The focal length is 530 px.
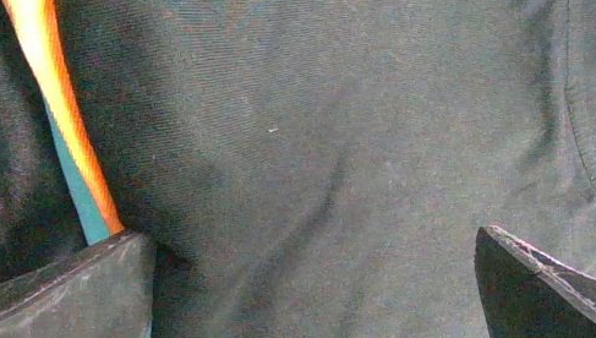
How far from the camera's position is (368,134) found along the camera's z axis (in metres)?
0.18

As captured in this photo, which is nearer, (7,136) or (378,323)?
(7,136)

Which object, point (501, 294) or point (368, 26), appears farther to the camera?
point (368, 26)

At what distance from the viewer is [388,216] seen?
190mm

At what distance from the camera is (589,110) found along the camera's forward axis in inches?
8.66

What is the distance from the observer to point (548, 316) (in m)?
0.09

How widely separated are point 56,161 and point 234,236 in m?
0.06

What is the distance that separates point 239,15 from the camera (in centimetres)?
14.3

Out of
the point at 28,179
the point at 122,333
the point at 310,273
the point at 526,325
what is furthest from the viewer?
the point at 310,273

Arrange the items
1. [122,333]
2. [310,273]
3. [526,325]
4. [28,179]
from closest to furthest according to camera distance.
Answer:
[526,325], [122,333], [28,179], [310,273]

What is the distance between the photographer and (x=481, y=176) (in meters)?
0.21

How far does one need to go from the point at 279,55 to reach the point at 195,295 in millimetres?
71

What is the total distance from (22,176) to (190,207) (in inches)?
1.82

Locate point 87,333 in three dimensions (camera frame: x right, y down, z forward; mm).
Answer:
(-42, 33, 108)

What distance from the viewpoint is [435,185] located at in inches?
7.80

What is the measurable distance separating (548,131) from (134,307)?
0.17 metres

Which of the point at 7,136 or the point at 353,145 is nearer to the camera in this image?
the point at 7,136

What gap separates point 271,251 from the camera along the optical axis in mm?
161

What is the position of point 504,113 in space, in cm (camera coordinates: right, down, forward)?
(8.3, -2.2, 20.6)

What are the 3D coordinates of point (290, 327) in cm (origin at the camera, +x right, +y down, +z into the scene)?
(-0.2, 5.0, 16.8)

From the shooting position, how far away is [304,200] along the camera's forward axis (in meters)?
0.17

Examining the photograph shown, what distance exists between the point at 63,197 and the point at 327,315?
3.55 inches
